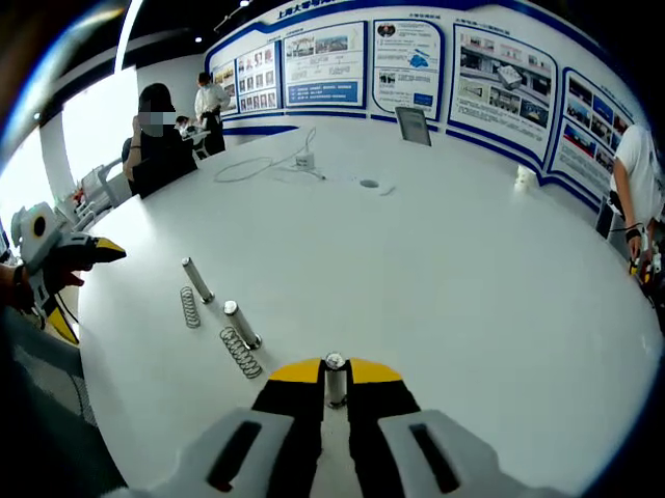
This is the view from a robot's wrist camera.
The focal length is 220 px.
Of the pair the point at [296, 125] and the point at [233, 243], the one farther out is the point at [296, 125].
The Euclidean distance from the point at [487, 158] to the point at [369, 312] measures 2.03 meters.
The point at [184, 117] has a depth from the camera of 2.30 meters.
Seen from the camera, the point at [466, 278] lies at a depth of 0.23 meters.
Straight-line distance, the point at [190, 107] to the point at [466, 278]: 4.91 meters.
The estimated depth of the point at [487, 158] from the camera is 1.45 meters.
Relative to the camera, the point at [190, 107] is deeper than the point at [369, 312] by 2.59 meters.
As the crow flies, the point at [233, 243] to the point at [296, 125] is 2.80 meters.
